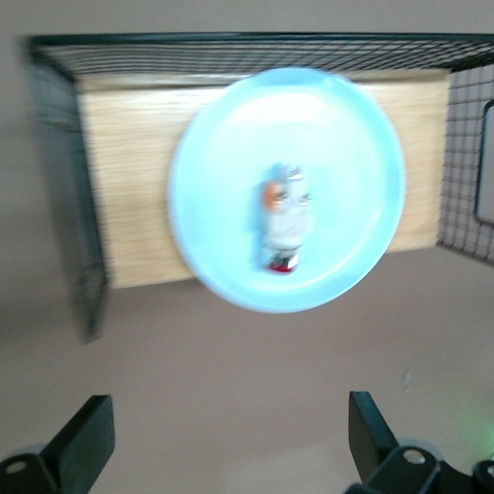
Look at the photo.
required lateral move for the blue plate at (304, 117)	right
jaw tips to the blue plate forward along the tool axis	15 cm
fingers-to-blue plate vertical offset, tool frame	up: 15 cm
